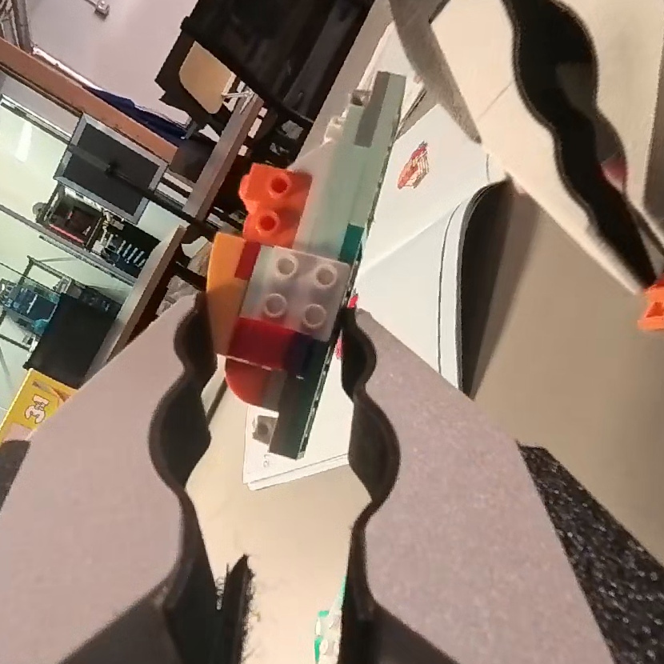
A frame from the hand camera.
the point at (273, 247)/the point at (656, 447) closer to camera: The point at (273, 247).
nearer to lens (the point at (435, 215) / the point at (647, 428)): The point at (647, 428).
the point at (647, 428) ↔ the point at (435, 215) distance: 18.4cm.
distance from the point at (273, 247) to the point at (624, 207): 11.0cm.
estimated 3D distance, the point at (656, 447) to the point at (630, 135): 7.6cm.
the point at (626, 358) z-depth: 18.5cm.
